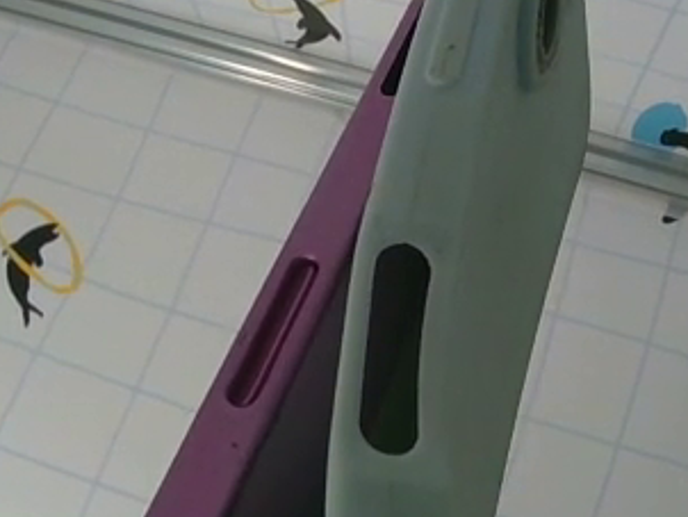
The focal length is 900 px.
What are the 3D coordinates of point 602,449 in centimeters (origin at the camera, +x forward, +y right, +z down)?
(72.1, 21.1, 15.6)

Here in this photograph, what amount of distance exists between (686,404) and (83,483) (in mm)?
505

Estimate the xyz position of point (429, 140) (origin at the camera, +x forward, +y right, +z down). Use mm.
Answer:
(77, 7, -10)

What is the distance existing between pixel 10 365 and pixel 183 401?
159 mm

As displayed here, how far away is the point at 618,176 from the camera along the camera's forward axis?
0.782 metres

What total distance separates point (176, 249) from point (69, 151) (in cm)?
14.9

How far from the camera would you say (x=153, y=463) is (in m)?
0.747

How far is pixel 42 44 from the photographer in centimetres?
89.2

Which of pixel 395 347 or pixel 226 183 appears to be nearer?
pixel 395 347

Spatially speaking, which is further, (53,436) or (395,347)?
(53,436)

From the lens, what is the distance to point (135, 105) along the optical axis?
0.863 meters

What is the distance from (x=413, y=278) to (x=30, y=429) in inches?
29.80

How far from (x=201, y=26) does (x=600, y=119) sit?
0.381m

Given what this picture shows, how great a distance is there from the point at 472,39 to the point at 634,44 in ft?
2.071

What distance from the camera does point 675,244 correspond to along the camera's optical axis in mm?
777

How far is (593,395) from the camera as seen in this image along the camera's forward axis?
0.737m

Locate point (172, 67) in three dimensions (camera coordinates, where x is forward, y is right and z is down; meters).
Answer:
(0.874, -0.167, -0.186)

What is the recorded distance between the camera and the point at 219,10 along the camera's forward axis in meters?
0.819

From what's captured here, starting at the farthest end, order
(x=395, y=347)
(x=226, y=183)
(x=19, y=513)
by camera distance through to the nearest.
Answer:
(x=226, y=183)
(x=19, y=513)
(x=395, y=347)

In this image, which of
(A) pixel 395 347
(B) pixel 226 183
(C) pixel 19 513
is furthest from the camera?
(B) pixel 226 183

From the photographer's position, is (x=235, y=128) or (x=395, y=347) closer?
(x=395, y=347)

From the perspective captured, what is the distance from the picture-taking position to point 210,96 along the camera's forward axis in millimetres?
861

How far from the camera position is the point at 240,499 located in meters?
0.078
